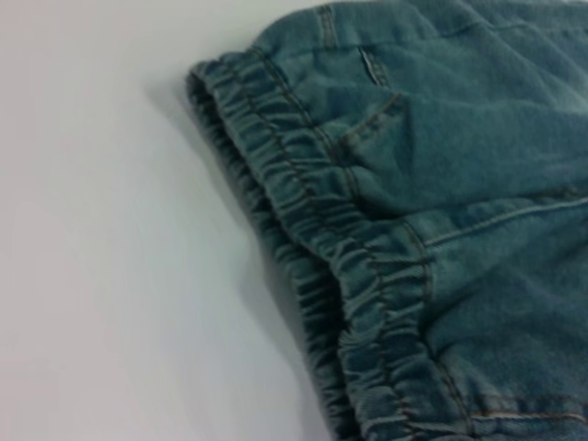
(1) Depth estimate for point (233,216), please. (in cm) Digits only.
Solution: 24.4
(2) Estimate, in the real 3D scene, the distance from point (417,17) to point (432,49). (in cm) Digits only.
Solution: 2.1
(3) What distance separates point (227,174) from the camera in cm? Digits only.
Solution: 25.4
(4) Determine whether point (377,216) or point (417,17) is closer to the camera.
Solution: point (377,216)
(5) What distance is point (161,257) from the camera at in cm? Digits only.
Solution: 22.3
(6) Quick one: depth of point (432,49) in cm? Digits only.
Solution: 31.5
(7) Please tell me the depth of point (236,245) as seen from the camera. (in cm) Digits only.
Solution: 23.7
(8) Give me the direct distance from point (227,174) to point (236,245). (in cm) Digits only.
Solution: 3.7
